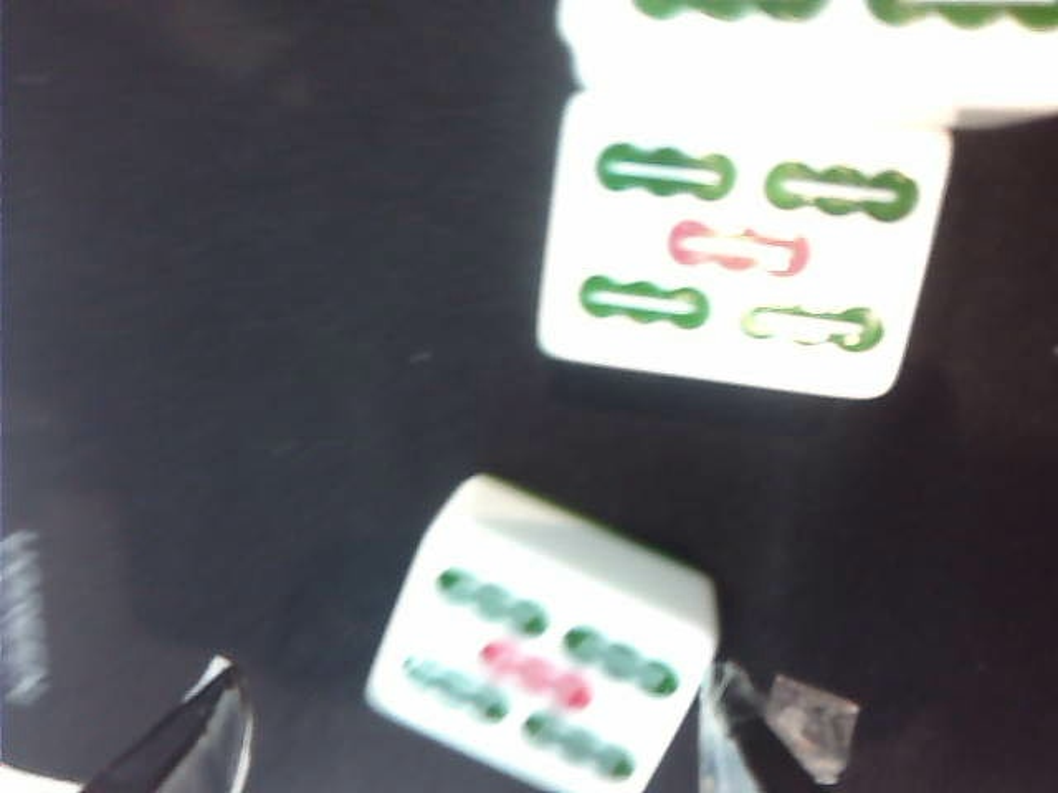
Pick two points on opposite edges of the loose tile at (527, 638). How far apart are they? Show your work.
Physical size ≈ 4.5 cm
Edges: (405, 581), (686, 713)
Size in the image = √((686 - 405)² + (713 - 581)²) = 310 px
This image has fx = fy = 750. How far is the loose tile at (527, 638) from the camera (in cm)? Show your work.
Distance = focal length · physical size / size in the image = 750 · 4.5 / 310 = 10.9 cm
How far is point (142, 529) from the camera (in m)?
0.143
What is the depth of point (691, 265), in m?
0.092
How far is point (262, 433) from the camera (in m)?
0.133
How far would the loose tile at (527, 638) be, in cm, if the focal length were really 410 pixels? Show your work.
Distance = focal length · physical size / size in the image = 410 · 4.5 / 310 = 6.0 cm
